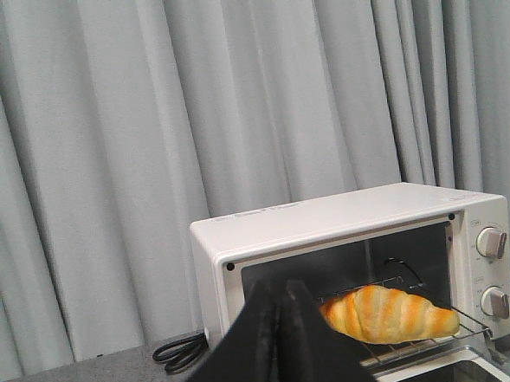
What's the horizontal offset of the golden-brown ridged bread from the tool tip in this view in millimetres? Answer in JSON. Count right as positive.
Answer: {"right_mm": 107}
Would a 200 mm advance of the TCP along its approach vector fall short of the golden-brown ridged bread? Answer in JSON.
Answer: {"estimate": true}
